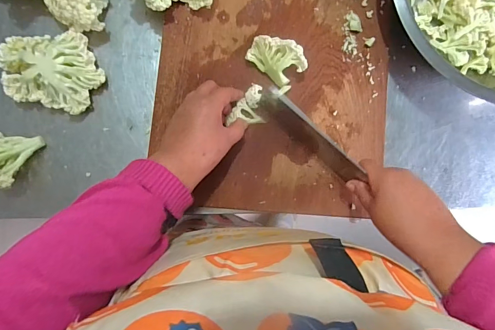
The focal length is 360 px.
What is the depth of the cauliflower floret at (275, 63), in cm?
49.7
